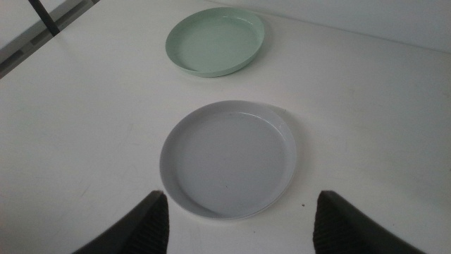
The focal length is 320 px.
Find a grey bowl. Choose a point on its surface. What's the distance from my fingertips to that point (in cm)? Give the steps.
Where the fingertips would meet: pixel (243, 211), depth ≈ 11.9 cm
Grey bowl: pixel (227, 156), depth ≈ 45.6 cm
Forward = object depth − fingertip depth = 45.6 − 11.9 = 33.7 cm
Right of the fingertips ≈ -0.4 cm
Down from the fingertips ≈ 1.2 cm
Total distance = √(forward² + right² + down²) = √(33.7² + (-0.4)² + 1.2²) = 33.7 cm
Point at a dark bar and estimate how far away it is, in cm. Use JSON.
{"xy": [43, 17], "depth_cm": 67.2}
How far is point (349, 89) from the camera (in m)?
0.504
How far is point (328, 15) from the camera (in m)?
0.593
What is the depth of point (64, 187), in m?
0.472
